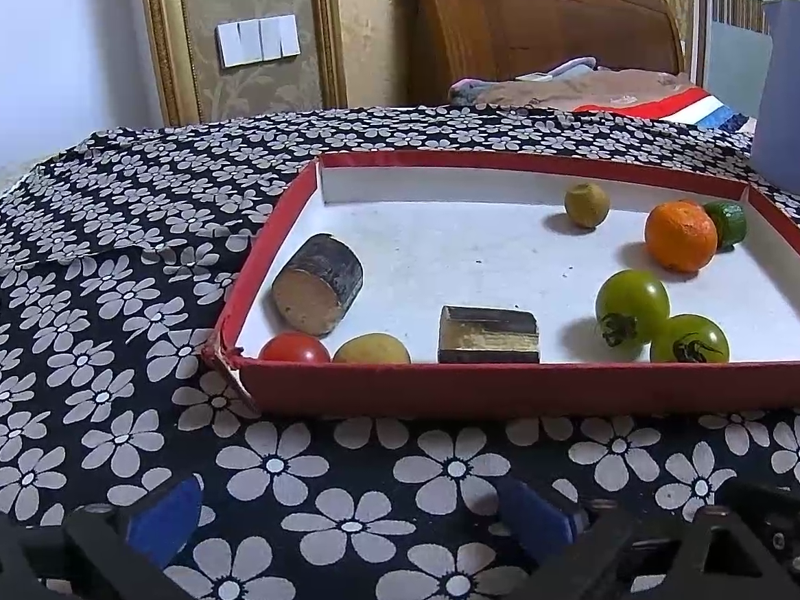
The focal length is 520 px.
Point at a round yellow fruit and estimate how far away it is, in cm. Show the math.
Pixel: (378, 348)
Endpoints: (339, 348), (405, 348)
Apparent size = 405 − 339 = 66 px
Actual size ≈ 2.4 cm
Distance = focal length × actual size / apparent size = 520 × 2.4 / 66 = 18.9 cm
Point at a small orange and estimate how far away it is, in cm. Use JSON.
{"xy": [679, 233], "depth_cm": 23.1}
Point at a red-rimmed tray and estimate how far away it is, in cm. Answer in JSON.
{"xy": [439, 227], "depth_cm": 29.8}
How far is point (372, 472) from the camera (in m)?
0.172
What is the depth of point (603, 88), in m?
1.158
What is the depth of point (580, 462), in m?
0.166
